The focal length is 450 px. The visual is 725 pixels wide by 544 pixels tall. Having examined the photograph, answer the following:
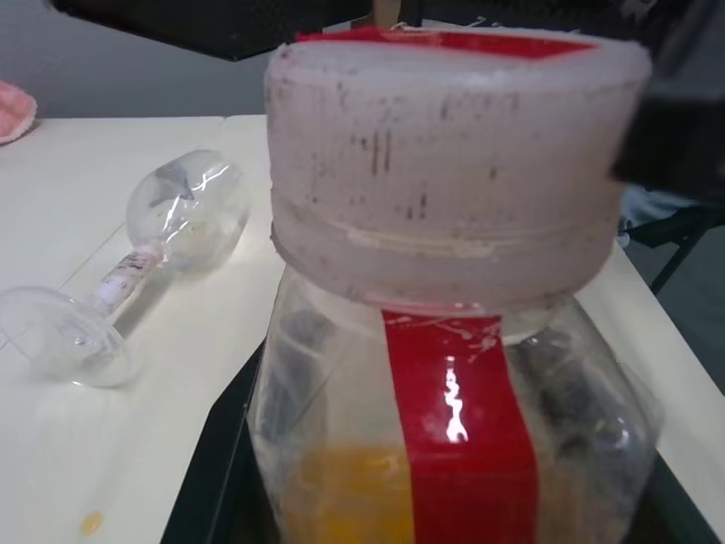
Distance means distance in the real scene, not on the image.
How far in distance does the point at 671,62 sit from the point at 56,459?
0.892 feet

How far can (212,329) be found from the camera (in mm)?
283

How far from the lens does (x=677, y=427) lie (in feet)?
0.716

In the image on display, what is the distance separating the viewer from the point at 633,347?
10.29 inches

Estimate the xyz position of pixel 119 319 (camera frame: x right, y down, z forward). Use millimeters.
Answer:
(-162, 31, 294)

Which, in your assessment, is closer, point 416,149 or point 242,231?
point 416,149

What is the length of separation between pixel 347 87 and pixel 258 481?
0.056 metres

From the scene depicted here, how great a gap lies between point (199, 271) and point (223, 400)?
28.2 cm

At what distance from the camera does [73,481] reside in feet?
0.672

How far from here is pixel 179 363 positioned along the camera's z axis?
0.857ft

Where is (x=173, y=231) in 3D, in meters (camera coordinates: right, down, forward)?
(-0.137, -0.029, 0.320)

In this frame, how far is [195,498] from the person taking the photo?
0.057 metres

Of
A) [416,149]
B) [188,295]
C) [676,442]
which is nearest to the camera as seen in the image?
[416,149]

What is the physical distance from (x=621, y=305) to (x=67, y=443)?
1.081 feet

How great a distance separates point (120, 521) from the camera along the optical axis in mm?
189

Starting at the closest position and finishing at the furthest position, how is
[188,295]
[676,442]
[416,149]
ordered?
[416,149] → [676,442] → [188,295]

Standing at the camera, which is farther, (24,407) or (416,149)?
(24,407)

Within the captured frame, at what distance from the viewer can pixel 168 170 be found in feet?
1.077

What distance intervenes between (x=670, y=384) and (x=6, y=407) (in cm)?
35.8

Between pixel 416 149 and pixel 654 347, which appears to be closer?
pixel 416 149

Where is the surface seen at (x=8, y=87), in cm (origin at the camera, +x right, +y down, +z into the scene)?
(-51.6, -26.8, 64.2)

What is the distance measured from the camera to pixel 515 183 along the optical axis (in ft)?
0.210
